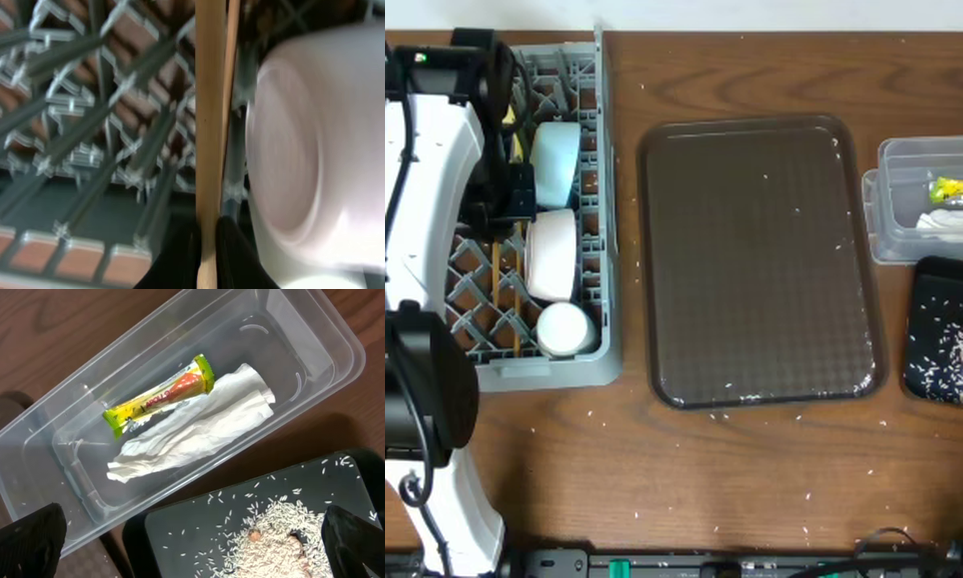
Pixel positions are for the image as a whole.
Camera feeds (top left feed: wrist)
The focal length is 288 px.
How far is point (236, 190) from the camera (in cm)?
24.1
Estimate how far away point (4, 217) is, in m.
0.20
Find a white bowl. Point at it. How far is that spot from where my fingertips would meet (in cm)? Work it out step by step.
Where the fingertips would meet: pixel (200, 231), depth ≈ 9.5 cm
White bowl: pixel (360, 139), depth ≈ 9.3 cm
Forward = object depth - fingertip depth = 9.3 - 9.5 = -0.2 cm
Right of the fingertips ≈ 5.2 cm
Down from the fingertips ≈ -3.1 cm
Total distance = sqrt(forward^2 + right^2 + down^2) = sqrt((-0.2)^2 + 5.2^2 + (-3.1)^2) = 6.1 cm
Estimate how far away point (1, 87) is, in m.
0.23
